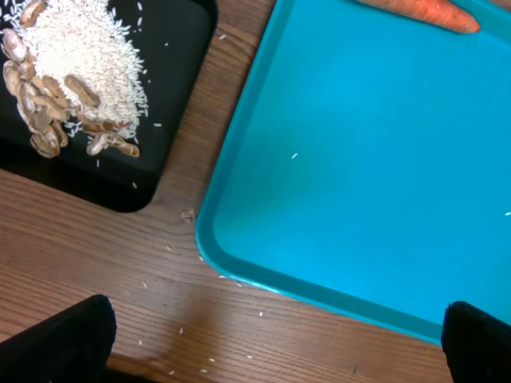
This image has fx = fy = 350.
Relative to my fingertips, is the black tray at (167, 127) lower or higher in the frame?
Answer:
In the frame, the black tray at (167, 127) appears higher than the fingertips.
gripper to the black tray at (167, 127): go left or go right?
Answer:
Hmm, left.
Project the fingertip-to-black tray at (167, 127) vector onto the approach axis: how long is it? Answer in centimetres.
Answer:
22.1 centimetres along the approach axis.
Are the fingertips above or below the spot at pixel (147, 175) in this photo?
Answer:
The fingertips appear below the spot at pixel (147, 175) in the photo.
